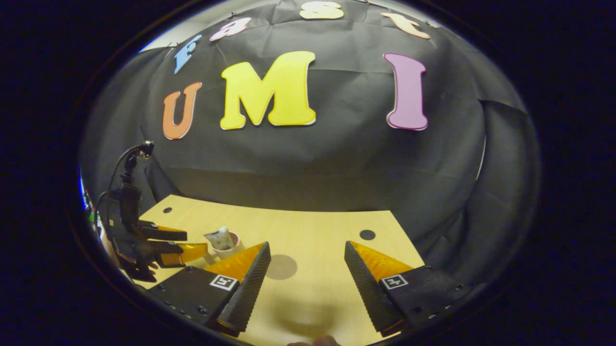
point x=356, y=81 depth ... 36.3 cm.
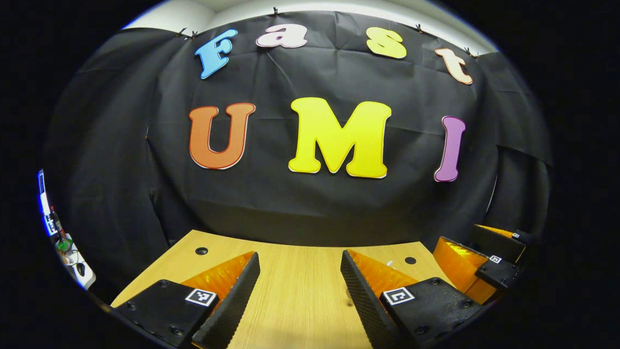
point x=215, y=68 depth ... 36.3 cm.
